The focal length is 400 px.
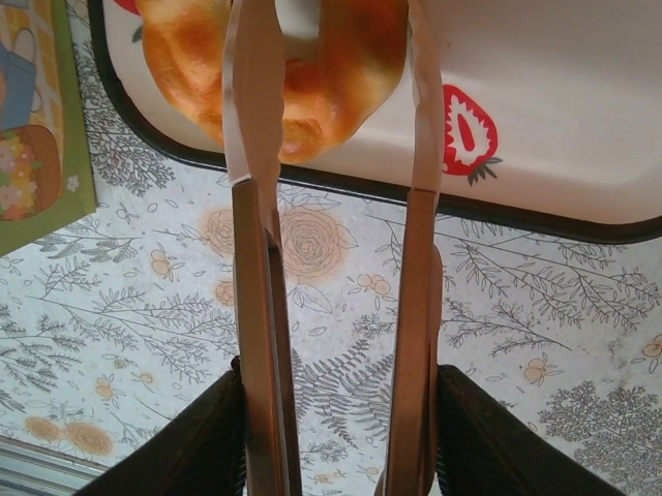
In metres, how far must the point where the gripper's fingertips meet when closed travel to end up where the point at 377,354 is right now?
0.151

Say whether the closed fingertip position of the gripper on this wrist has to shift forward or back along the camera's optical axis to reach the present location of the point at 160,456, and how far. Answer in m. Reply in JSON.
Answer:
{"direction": "back", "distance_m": 0.039}

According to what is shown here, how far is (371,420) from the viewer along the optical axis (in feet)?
0.882

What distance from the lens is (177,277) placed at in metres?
0.236

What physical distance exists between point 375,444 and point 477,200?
0.190 meters

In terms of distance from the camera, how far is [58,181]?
191mm

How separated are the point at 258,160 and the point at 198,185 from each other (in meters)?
0.119

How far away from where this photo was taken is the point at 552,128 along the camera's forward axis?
168mm

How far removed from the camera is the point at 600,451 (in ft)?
0.832

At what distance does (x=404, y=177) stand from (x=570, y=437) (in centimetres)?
20.3

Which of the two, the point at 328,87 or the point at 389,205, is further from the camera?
the point at 389,205

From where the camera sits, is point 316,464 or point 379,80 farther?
point 316,464

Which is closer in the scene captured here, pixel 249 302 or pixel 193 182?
pixel 249 302

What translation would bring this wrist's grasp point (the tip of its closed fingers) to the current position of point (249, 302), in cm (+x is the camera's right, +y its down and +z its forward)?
(-2.0, -2.1, -0.8)

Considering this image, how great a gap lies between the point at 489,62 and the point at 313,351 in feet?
0.589

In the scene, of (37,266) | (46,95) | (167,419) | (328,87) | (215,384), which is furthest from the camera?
(167,419)

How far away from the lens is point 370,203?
0.199 metres

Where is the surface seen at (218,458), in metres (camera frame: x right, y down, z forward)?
(-0.020, 0.036, 0.070)

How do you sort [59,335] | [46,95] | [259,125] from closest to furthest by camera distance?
[259,125]
[46,95]
[59,335]

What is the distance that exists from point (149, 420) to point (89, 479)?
0.111m

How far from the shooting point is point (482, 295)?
0.214 meters

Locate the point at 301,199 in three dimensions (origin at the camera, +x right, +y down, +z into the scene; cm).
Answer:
(-1.6, -2.6, 20.3)

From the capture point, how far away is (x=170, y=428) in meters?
0.064

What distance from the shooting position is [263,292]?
8.8 centimetres

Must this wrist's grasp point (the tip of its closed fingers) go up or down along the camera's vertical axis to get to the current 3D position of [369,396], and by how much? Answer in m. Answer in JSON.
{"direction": "down", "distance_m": 0.061}

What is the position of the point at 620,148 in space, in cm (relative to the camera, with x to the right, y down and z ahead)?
(12.1, -4.3, 16.7)
